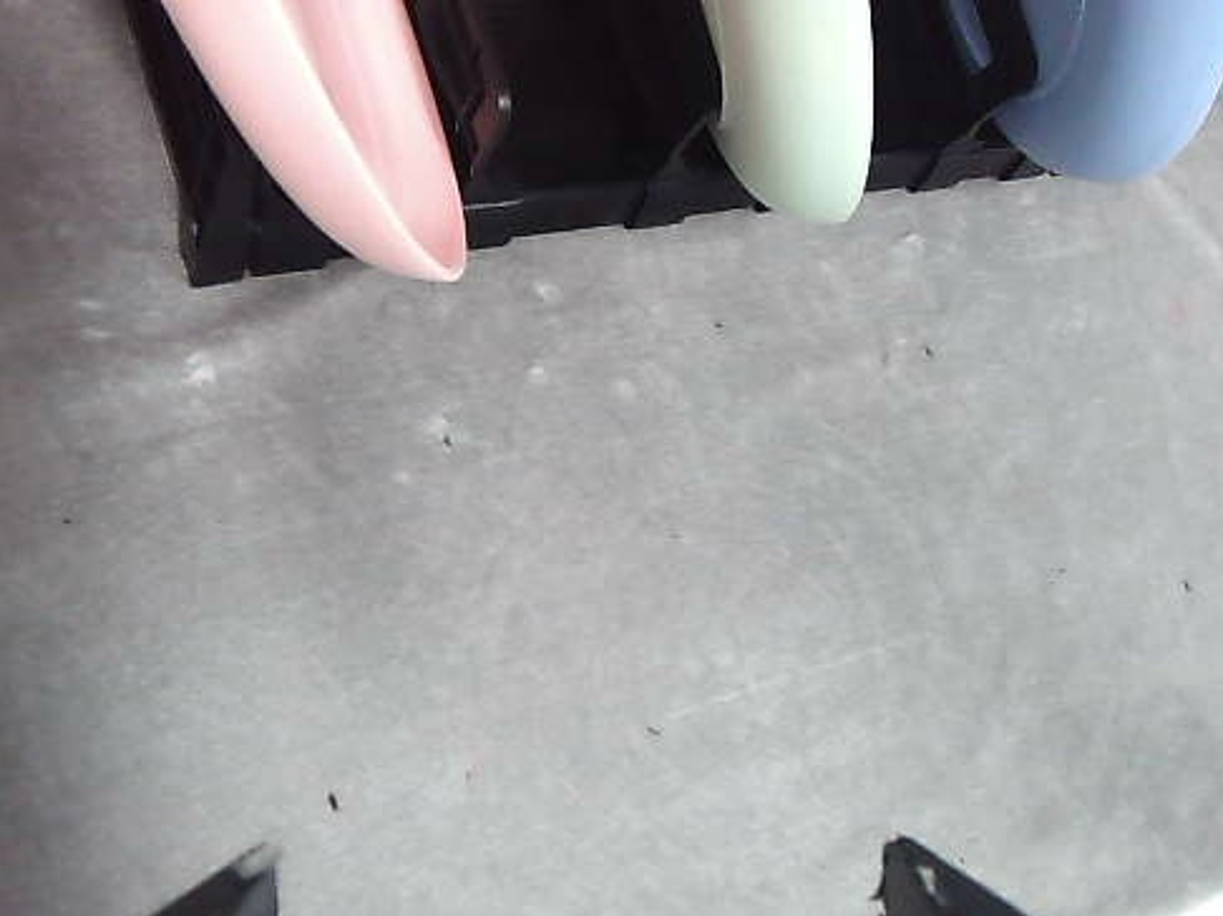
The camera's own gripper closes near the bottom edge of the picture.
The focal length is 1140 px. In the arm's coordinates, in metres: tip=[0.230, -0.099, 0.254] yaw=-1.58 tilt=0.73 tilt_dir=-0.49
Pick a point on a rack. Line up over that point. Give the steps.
Rack: at (564, 129)
Where the gripper would land: (282, 911)
Offset right in the picture ≈ 0.077 m
Offset up in the picture ≈ 0.265 m
Picture right, in the arm's axes = (cos(yaw), sin(yaw)) = (cos(-1.58), sin(-1.58)) = (-0.009, -1.000)
Picture up, in the arm's axes = (-sin(yaw), cos(yaw)) = (1.000, -0.009)
Move = offset right × picture right + offset up × picture up = 0.077 × (-0.009, -1.000) + 0.265 × (1.000, -0.009) = (0.264, -0.079) m
Goal = tip + move = (0.230, -0.099) + (0.264, -0.079) = (0.494, -0.178) m
Distance to move = √(0.264² + (-0.079)²) = 0.276 m
Lined up before the move (within 0.02 m)? 0.276 ≥ 0.02, so no
